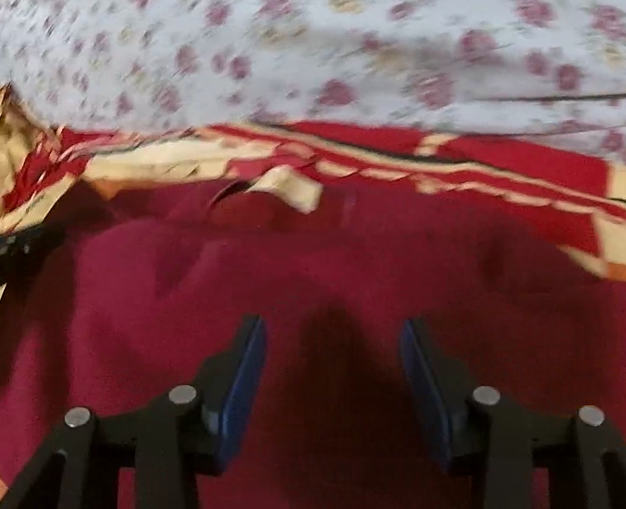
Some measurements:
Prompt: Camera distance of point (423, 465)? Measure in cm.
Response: 10.5 cm

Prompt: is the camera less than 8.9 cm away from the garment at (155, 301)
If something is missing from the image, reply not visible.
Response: no

